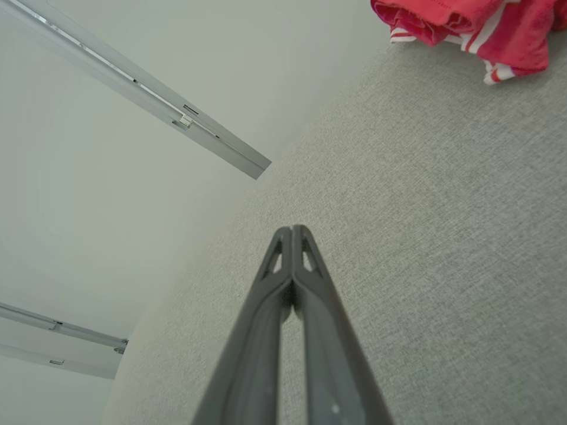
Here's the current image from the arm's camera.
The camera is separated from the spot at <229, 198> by 840 mm.
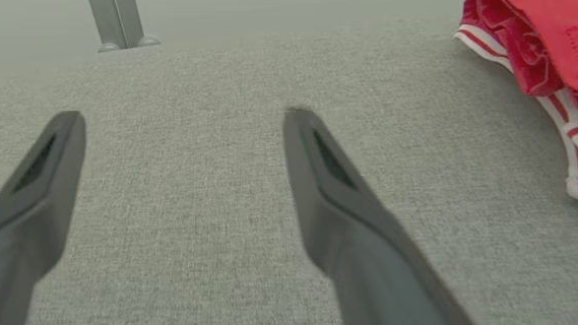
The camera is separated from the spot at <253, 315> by 221 mm.
